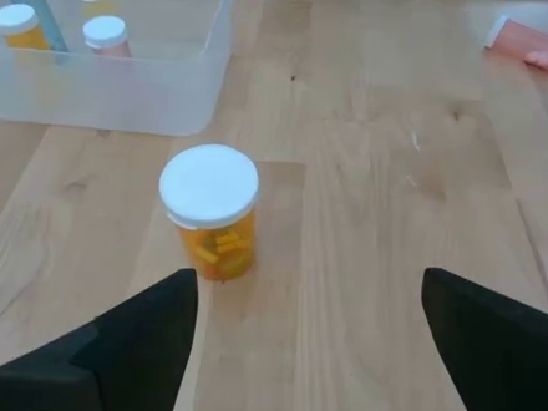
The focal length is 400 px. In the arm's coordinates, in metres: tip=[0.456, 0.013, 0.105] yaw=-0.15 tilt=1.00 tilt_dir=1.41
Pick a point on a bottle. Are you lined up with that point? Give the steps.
Bottle: pixel (105, 28)
Going straight down, the gripper lands at: (292, 392)
Offset right in the picture ≈ -0.119 m
Offset up in the picture ≈ 0.197 m
Picture right, in the arm's axes = (cos(yaw), sin(yaw)) = (cos(-0.15), sin(-0.15)) = (0.989, -0.149)
Picture up, in the arm's axes = (-sin(yaw), cos(yaw)) = (0.149, 0.989)
Move = offset right × picture right + offset up × picture up = -0.119 × (0.989, -0.149) + 0.197 × (0.149, 0.989) = (-0.088, 0.213) m
New position = tip + move = (0.456, 0.013) + (-0.088, 0.213) = (0.368, 0.226) m
Distance to move = √((-0.088)² + 0.213²) = 0.230 m
Lined up (within 0.02 m)? 0.230 ≥ 0.02, so no
